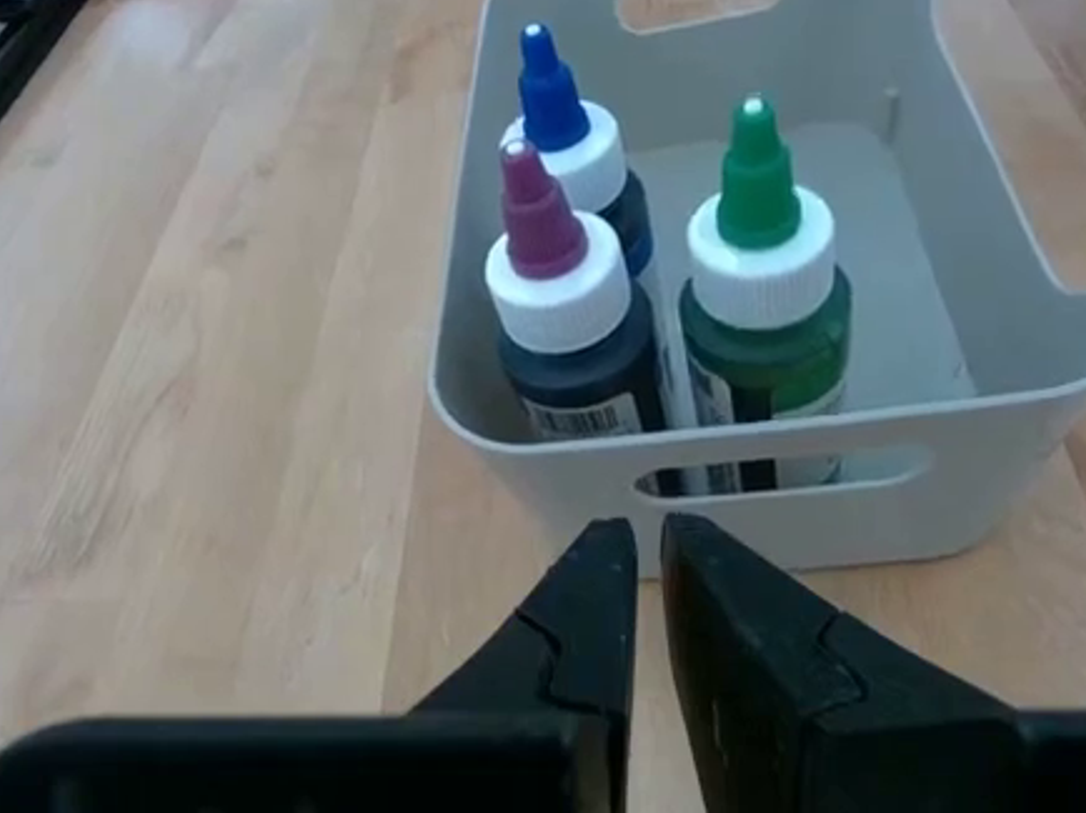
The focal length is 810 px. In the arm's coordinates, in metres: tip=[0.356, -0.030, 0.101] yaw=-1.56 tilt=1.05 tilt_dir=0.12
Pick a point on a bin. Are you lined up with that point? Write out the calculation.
Bin: pixel (1009, 411)
Spot straight below the gripper: (698, 771)
Gap right in the image ≈ 0.066 m
Gap up in the image ≈ 0.037 m
Image right, in the arm's axes = (cos(yaw), sin(yaw)) = (cos(-1.56), sin(-1.56)) = (0.011, -1.000)
Image up, in the arm's axes = (-sin(yaw), cos(yaw)) = (1.000, 0.011)
Move = gap right * image right + gap up * image up = 0.066 * (0.011, -1.000) + 0.037 * (1.000, 0.011) = (0.038, -0.066) m
Goal = tip + move = (0.356, -0.030) + (0.038, -0.066) = (0.394, -0.096) m
Distance to move = sqrt(0.038^2 + (-0.066)^2) = 0.076 m
Lined up (within 0.02 m)? 0.076 >= 0.02, so no
